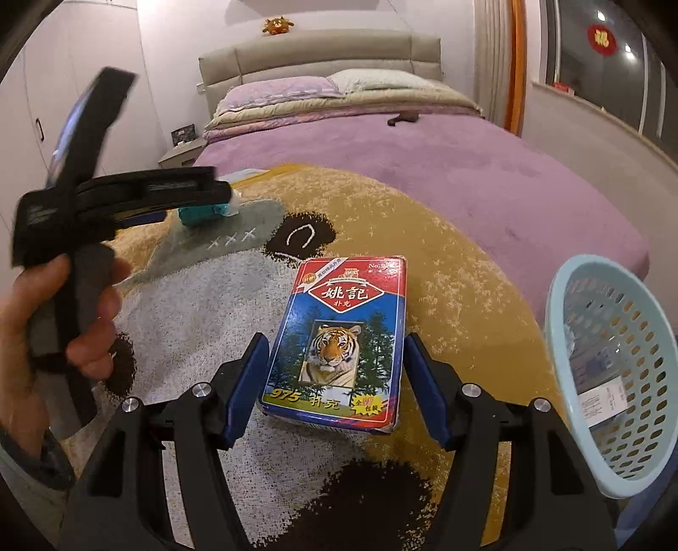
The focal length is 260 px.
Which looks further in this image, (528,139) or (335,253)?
(528,139)

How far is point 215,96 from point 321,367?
6.767 ft

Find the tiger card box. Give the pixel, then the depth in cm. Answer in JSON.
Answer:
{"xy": [339, 339], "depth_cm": 11.1}

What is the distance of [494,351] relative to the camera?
12.5 cm

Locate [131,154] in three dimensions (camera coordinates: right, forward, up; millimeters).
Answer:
(-1407, 1208, 822)

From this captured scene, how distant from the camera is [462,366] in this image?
0.401 feet

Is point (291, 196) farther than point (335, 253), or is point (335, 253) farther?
point (291, 196)

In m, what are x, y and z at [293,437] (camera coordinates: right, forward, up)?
(-0.022, 0.108, -0.078)

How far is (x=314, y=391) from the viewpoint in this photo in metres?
0.098

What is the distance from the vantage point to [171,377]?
0.429 ft

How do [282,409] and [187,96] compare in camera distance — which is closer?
[282,409]

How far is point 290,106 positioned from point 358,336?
1434 mm

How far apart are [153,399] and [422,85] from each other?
1842 millimetres

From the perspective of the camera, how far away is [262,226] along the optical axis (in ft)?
0.698

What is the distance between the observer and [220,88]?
4.513 ft

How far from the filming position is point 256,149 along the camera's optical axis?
3.141 feet

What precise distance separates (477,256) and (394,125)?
3.707 feet

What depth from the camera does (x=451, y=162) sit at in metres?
0.741
